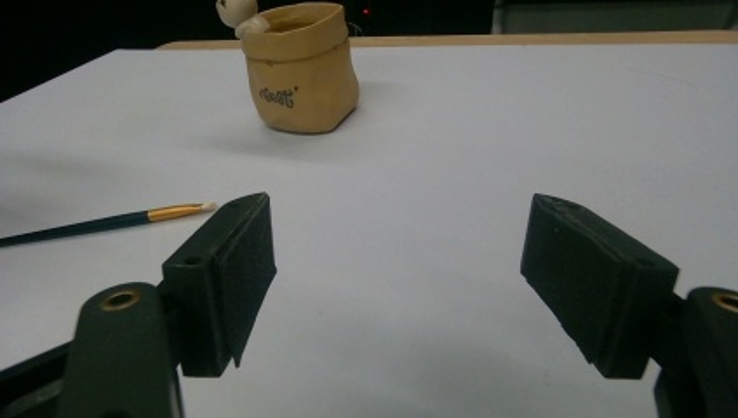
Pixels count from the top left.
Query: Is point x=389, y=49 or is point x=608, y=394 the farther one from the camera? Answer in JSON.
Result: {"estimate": "point x=389, y=49"}
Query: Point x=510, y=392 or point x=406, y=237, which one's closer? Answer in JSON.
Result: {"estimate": "point x=510, y=392"}
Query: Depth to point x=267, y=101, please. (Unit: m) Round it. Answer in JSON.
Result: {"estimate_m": 0.28}
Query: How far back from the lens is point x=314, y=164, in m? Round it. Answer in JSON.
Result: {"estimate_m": 0.26}
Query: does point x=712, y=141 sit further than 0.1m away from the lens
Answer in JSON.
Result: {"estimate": true}
